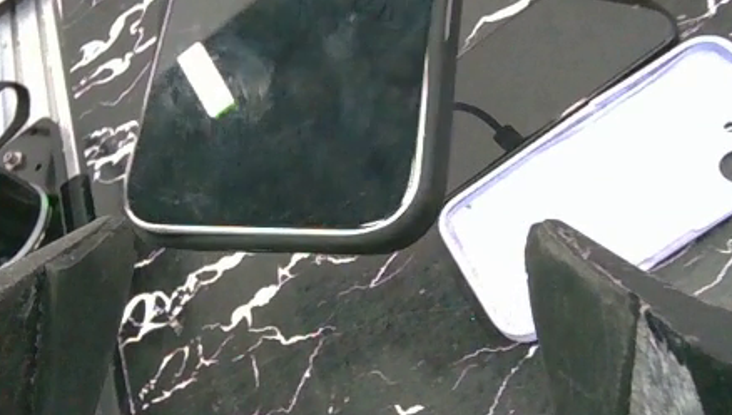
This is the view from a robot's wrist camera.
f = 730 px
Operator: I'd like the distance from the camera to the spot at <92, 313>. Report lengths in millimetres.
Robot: I'd estimate 129 mm.
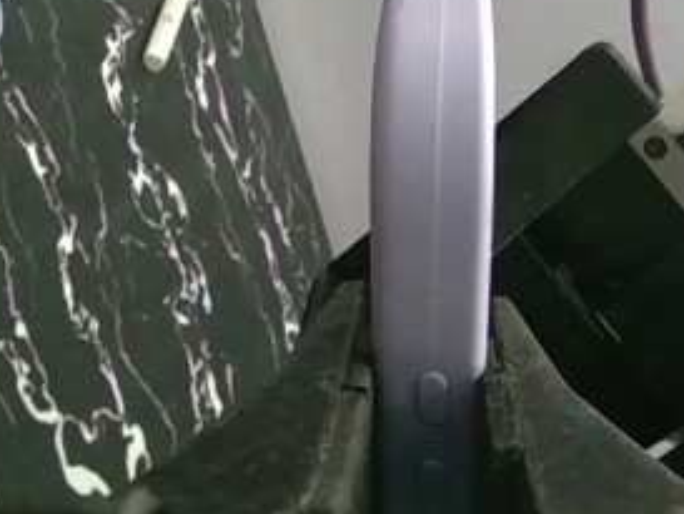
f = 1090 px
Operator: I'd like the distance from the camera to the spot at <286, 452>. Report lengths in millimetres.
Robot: I'd estimate 88 mm.
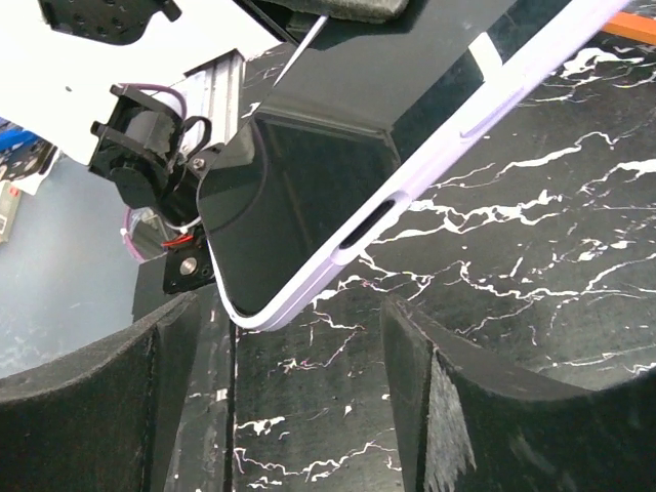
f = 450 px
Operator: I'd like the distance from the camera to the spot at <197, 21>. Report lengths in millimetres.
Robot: I'd estimate 606 mm.
